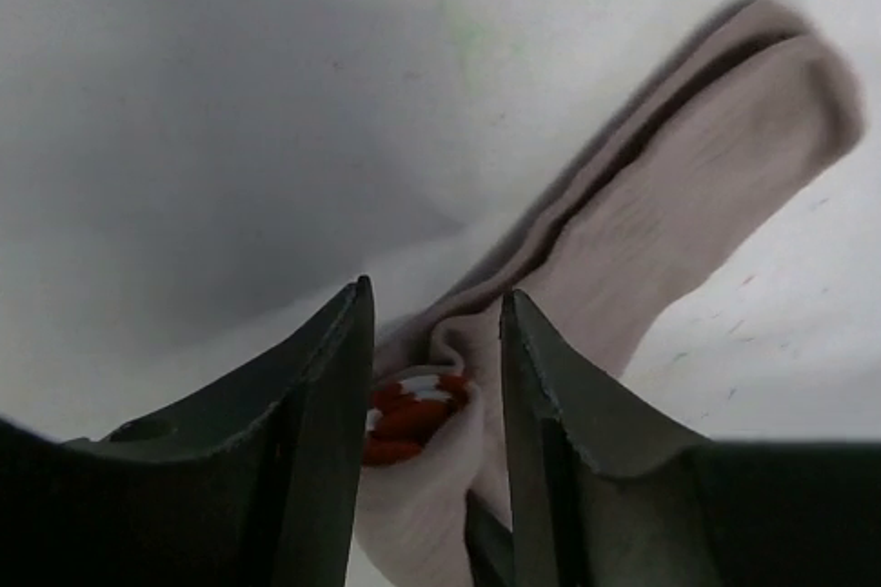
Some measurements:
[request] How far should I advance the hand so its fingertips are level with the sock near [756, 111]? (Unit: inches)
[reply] Approx. 3in.
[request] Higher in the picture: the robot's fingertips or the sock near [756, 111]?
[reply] The sock near [756, 111].
